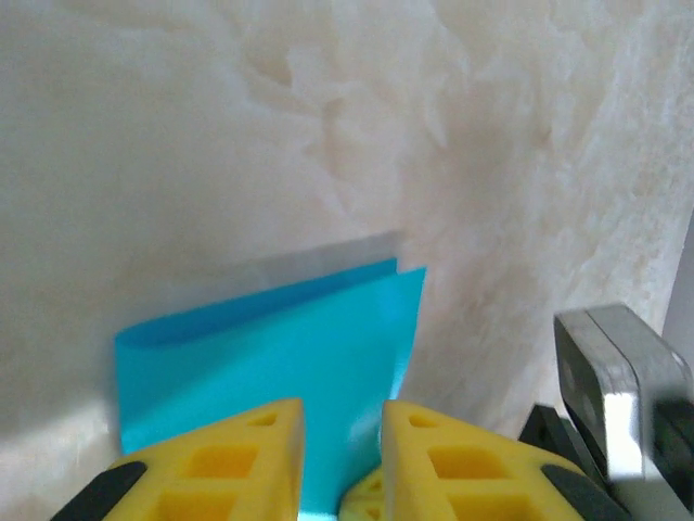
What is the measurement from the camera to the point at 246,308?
0.384 ft

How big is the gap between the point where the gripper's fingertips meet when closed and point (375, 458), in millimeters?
92

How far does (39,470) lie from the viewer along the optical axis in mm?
92

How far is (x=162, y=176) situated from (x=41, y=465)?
0.223 feet

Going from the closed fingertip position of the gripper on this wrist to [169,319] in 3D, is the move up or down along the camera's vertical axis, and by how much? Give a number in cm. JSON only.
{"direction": "up", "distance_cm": 2.1}

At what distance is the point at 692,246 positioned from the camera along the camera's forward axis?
1.627 feet

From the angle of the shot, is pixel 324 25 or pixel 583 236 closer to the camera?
pixel 324 25

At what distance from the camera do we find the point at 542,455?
67 millimetres

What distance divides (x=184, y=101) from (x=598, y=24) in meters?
0.22

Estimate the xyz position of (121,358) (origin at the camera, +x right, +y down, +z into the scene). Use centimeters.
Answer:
(-5.0, 2.2, 9.7)

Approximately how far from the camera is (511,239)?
0.21 metres

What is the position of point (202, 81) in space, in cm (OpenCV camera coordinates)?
(-3.1, -4.1, 9.5)

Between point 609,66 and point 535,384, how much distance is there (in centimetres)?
19.3

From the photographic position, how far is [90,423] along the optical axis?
0.10 metres

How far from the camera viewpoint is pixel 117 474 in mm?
61

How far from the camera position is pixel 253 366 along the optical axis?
0.395 ft

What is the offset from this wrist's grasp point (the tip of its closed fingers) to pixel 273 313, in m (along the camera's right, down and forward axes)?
(-0.020, -0.020, 0.029)

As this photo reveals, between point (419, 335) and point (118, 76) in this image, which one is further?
point (419, 335)

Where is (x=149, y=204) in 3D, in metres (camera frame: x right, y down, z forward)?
(-0.042, -0.013, 0.094)

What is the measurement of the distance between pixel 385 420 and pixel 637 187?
33.0 centimetres

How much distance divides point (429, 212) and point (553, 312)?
15.2cm

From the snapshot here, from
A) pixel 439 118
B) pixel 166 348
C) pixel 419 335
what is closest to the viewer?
pixel 166 348

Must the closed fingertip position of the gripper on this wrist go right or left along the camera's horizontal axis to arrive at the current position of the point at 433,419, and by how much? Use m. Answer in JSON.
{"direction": "right", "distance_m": 0.017}

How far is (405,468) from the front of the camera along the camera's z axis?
0.211ft

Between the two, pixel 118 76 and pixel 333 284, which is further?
pixel 333 284

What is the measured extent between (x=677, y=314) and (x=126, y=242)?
25.89 inches

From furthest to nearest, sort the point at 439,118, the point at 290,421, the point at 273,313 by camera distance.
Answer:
1. the point at 439,118
2. the point at 273,313
3. the point at 290,421
